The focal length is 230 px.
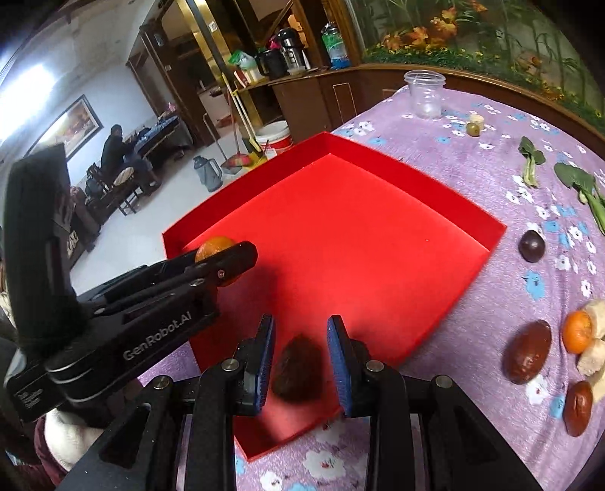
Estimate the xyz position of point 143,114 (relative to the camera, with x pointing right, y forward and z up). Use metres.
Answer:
(-2.952, 3.012, 2.778)

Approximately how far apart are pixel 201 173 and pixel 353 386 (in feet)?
7.045

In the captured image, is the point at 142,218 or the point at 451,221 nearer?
the point at 451,221

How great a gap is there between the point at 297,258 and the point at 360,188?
4.09 inches

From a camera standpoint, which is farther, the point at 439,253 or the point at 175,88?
the point at 175,88

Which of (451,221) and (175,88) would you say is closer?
(451,221)

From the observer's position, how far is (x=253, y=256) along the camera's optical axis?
0.157m

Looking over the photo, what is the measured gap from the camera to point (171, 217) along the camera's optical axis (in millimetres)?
2037

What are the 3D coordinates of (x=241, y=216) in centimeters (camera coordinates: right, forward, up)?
(-6.5, 25.4, 5.0)

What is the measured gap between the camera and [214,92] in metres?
3.339

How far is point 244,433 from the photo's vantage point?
0.371 ft

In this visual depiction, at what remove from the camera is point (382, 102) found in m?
0.379

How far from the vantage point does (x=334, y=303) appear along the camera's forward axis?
0.549 feet

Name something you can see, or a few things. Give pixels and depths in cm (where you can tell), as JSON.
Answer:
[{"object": "mandarin", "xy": [214, 246]}, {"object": "small green fruit", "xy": [473, 129], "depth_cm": 24.3}, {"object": "dark round fruit", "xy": [531, 246]}, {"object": "dark brown fruit", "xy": [299, 372], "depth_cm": 14.4}, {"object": "clear plastic cup", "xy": [425, 93]}]

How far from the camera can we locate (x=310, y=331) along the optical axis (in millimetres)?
160

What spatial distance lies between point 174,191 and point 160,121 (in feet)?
5.847

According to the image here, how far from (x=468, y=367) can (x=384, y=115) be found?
0.415 metres

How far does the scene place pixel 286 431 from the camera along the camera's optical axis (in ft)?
0.396
